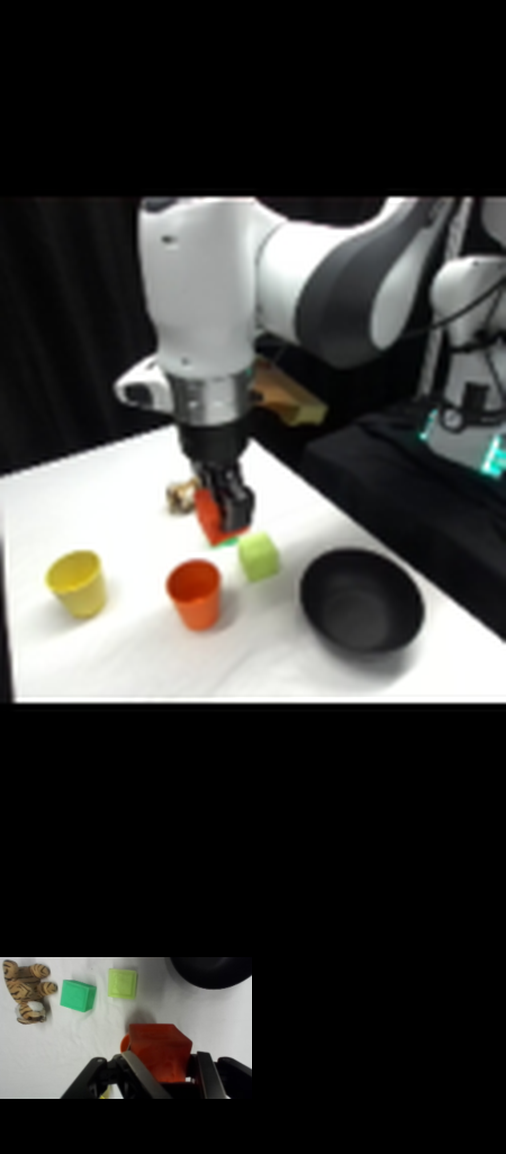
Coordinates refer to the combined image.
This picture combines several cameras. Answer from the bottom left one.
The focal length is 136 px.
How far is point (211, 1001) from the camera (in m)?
0.308
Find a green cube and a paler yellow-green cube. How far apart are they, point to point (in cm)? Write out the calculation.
Green cube: at (78, 996), depth ≈ 28.2 cm
Paler yellow-green cube: at (123, 983), depth ≈ 27.0 cm
Gap across the image ≈ 9.6 cm
Depth gap = 28.2 − 27.0 = 1.2 cm
Total distance = √(gap across the image² + depth gap²) = √(9.6² + 1.2²) = 9.7 cm
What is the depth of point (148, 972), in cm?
30.4
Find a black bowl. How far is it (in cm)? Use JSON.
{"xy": [214, 971], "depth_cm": 28.4}
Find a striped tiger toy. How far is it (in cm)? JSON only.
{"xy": [28, 989], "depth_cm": 26.7}
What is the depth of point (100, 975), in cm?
31.4
